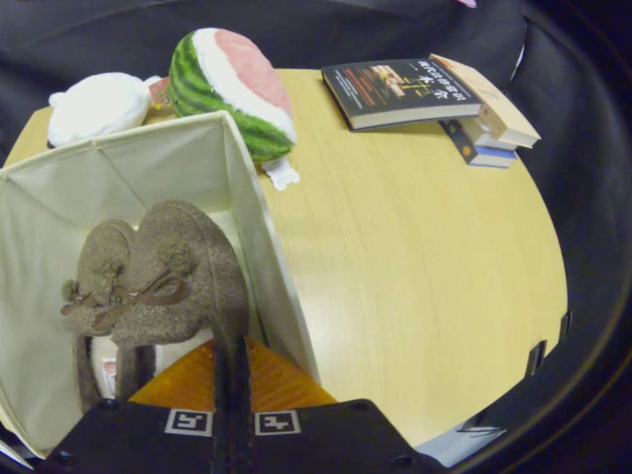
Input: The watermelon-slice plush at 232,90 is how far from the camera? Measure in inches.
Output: 9.1
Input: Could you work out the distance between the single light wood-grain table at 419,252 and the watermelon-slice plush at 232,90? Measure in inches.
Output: 12.3
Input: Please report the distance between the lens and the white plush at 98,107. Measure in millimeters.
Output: 209
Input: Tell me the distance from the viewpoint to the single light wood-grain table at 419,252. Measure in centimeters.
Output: 33.4
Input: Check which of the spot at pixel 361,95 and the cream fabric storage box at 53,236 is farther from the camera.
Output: spot at pixel 361,95
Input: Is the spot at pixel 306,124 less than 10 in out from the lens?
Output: no
